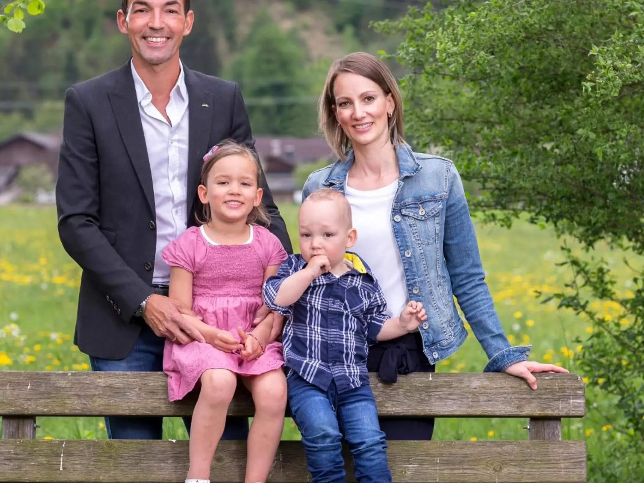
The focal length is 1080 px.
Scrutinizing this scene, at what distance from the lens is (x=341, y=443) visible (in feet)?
11.3

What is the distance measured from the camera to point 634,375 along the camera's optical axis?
15.8 feet

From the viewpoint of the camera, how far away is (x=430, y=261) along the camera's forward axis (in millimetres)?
3467

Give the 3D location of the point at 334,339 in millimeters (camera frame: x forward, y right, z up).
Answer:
(3335, 38, -303)

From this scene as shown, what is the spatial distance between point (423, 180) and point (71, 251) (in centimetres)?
116

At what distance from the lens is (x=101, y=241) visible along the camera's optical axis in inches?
136

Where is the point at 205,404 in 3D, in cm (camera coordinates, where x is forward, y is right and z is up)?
(330, -35, -49)

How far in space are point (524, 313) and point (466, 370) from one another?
9.74ft

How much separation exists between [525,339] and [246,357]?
5964 millimetres

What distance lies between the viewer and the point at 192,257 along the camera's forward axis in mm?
3422

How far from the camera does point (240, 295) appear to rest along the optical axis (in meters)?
3.49

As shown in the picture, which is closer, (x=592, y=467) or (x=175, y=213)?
(x=175, y=213)

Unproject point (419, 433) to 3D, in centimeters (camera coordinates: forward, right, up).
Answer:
(369, 33, -66)

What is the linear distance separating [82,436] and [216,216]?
252 centimetres

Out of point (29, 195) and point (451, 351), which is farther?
point (29, 195)

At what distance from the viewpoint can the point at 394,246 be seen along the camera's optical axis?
347 centimetres

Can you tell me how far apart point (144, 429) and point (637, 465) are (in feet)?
8.80

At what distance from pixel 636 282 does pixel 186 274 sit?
2302mm

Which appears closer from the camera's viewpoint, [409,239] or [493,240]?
[409,239]

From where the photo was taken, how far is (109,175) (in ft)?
11.6

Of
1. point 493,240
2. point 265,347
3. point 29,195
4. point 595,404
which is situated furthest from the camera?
point 29,195

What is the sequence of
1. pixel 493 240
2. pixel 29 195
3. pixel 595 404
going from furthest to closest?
pixel 29 195
pixel 493 240
pixel 595 404

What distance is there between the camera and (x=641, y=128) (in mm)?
4396
